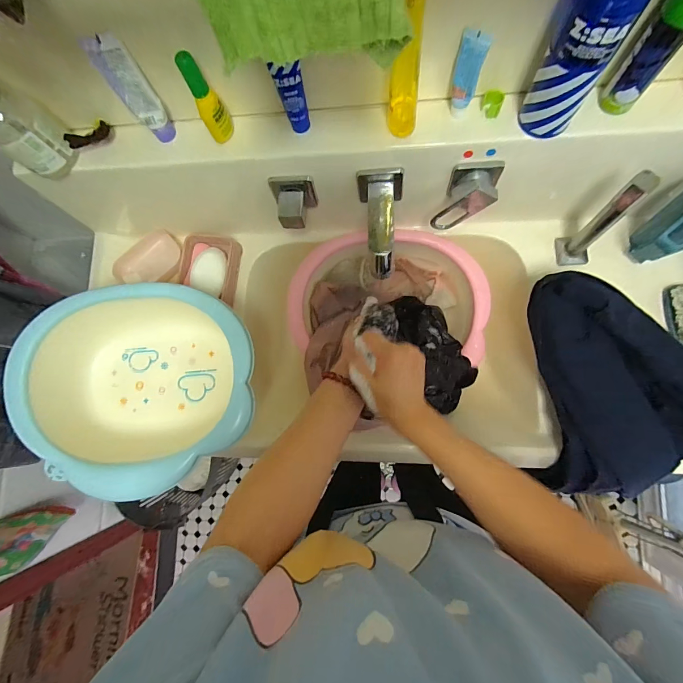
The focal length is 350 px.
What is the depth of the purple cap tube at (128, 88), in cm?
39.3
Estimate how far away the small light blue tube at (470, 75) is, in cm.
36.4
